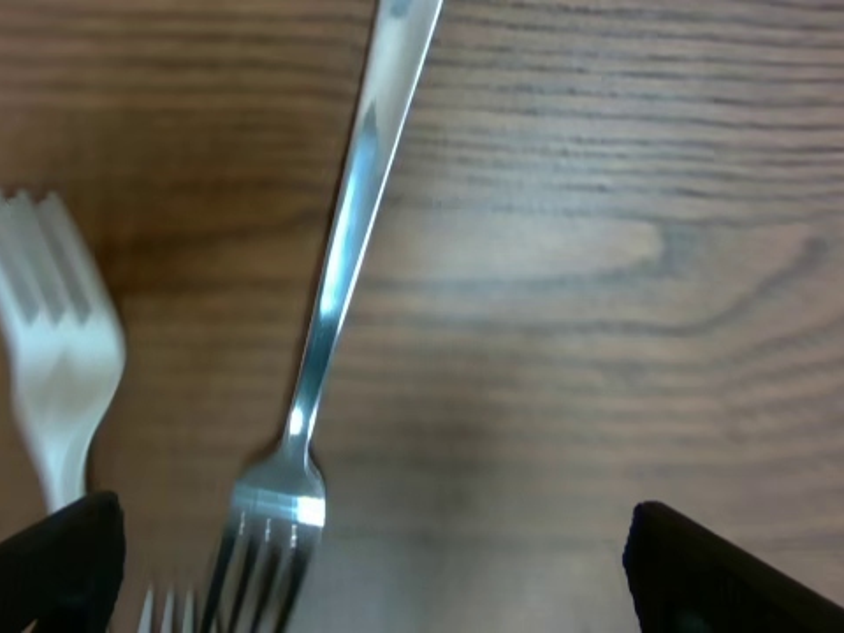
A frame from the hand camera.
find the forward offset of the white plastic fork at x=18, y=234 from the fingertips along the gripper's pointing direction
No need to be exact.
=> Roughly 6 cm
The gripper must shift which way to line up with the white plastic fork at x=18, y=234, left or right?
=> Left
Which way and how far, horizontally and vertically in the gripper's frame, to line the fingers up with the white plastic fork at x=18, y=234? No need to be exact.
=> Left by 9 cm and up by 3 cm
